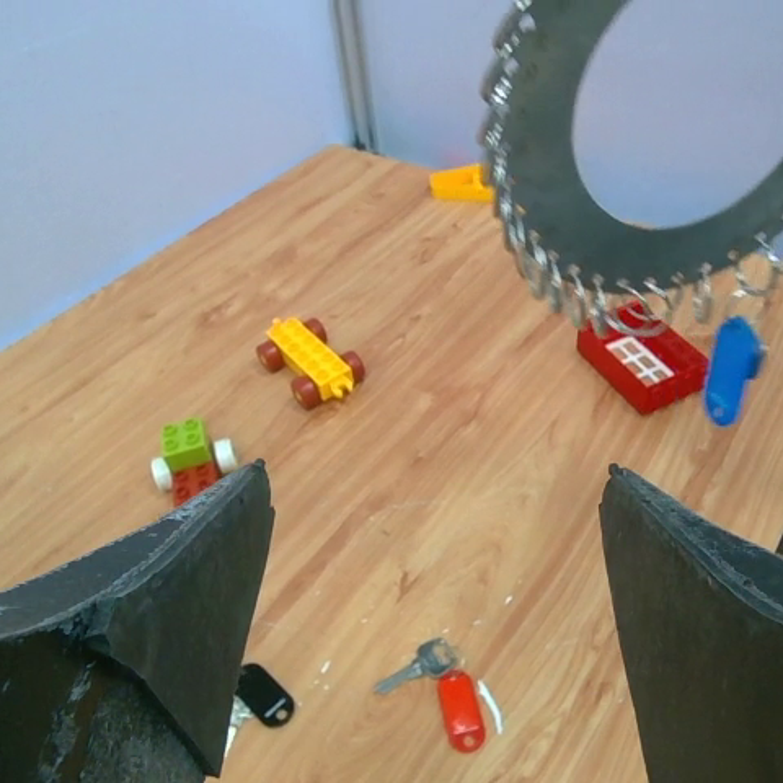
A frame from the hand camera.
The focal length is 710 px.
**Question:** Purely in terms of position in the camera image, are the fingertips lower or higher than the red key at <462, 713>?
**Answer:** Higher.

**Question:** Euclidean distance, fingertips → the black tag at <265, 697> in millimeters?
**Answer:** Approximately 339 millimeters.

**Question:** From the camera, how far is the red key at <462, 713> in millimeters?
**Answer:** Approximately 409 millimeters.

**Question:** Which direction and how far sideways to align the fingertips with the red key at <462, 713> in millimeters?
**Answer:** 12 millimeters to the right.

